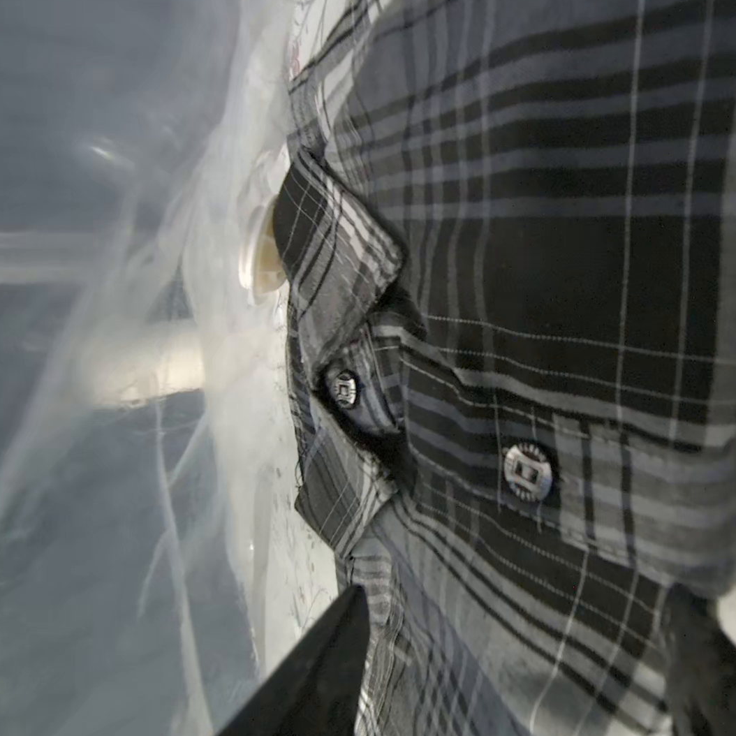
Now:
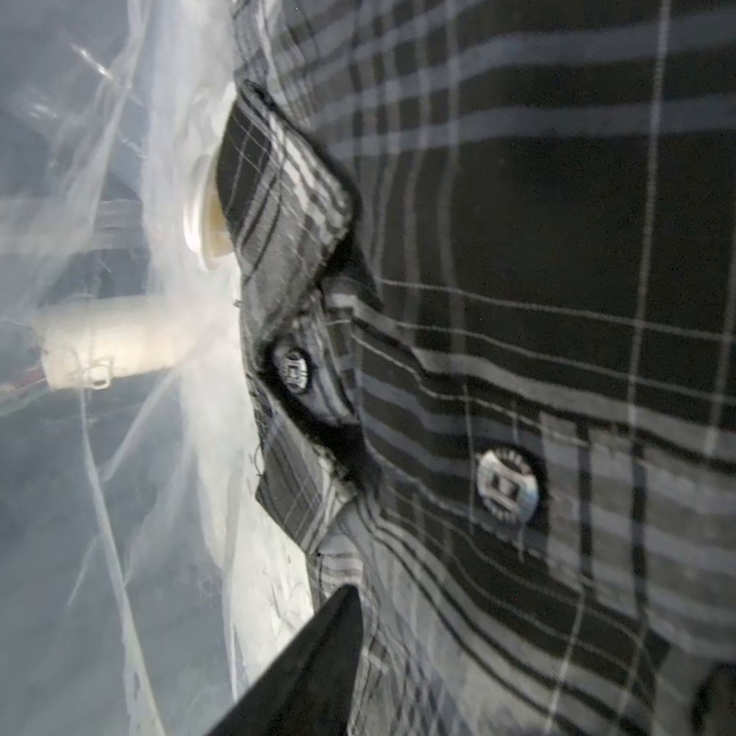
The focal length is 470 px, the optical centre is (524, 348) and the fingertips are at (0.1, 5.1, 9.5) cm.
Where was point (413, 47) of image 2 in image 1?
[455, 145]
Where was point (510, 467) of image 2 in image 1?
[530, 457]
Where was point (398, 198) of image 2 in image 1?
[441, 254]
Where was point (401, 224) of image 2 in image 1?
[445, 274]
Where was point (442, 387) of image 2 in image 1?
[476, 397]
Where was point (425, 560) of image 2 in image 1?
[454, 544]
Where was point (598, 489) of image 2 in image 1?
[596, 469]
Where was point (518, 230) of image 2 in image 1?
[532, 281]
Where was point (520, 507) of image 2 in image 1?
[538, 487]
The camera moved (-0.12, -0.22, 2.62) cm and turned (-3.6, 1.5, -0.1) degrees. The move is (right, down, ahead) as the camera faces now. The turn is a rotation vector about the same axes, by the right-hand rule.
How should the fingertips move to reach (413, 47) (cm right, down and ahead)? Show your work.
In image 1: (455, 145)
Lens distortion: small
Without the rotation = (455, 145) rotated by (3.6, -1.5, 0.1) degrees = (440, 108)
Parallax in y = 108 − 47 = 61 px
Pixels from centre = 108 − 348 = -240 px
Depth = (focal length × move down − pixels from centre × move ahead) / parallax = (470 × (-0.22) − (-240) × 2.62) / 61 = (-103.4 − (-628.8)) / 61 = 525.4 / 61 = 8.6 cm
Right of the camera ≈ -2.0 cm
Down from the camera ≈ -5.1 cm
From the fingertips = (right, down, depth) − fingertips = (-2.0, -5.1, 8.6) − (0.1, 5.1, 9.5) = (-2.1, -10.2, -0.9) cm
Would the fingertips close on that exact spot? no
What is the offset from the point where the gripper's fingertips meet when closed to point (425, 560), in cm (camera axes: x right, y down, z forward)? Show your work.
In image 1: (454, 544)
Lens distortion: small
Without the rotation = (454, 544) rotated by (3.6, -1.5, 0.1) degrees = (443, 511)
Parallax in y = 511 − 560 = -49 px
Pixels from centre = 511 − 348 = 163 px
Depth = (focal length × move down − pixels from centre × move ahead) / parallax = (470 × (-0.22) − 163 × 2.62) / (-49) = (-103.4 − 427.06) / (-49) = -530.46 / (-49) = 10.8 cm
Right of the camera ≈ -2.3 cm
Down from the camera ≈ 4.5 cm
From the fingertips = (right, down, depth) − fingertips = (-2.3, 4.5, 10.8) − (0.1, 5.1, 9.5) = (-2.4, -0.6, 1.3) cm
Would the fingertips close on that exact spot? maybe
